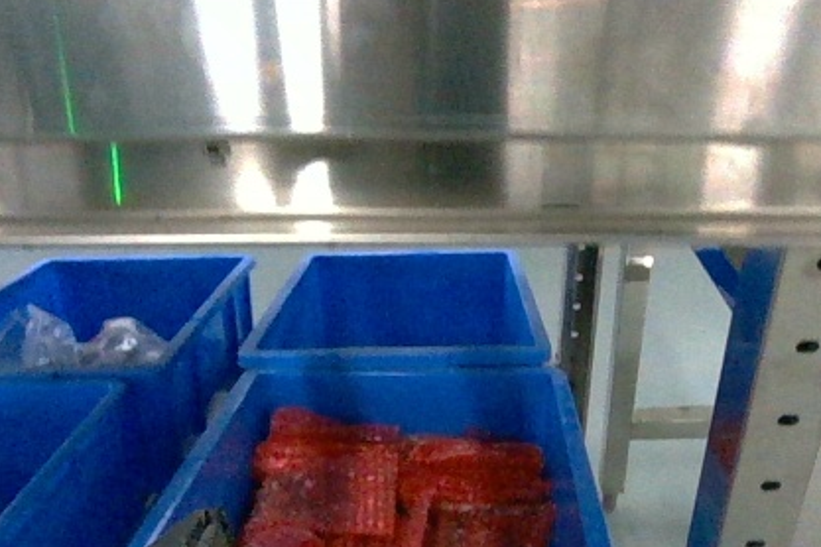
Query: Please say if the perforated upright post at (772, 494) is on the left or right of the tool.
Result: From what I can see, right.
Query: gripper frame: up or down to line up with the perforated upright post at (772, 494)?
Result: Move the gripper down.
